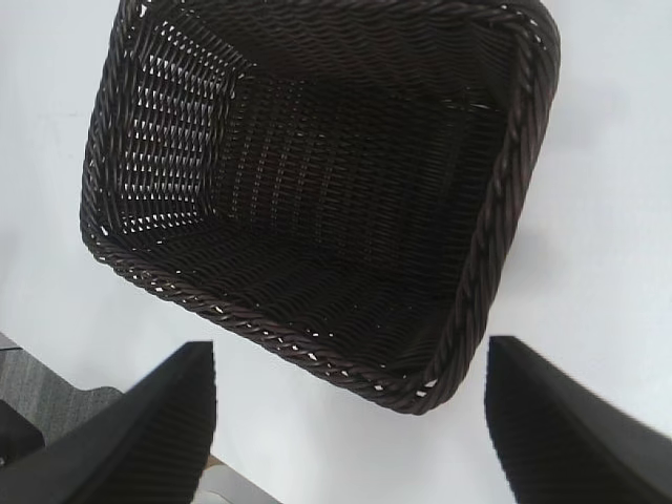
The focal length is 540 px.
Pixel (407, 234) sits 349 mm from the camera.
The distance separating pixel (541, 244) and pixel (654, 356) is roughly 82 mm.
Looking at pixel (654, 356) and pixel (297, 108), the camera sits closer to pixel (654, 356).
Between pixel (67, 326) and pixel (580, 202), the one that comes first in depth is pixel (580, 202).
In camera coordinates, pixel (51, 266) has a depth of 502 mm.
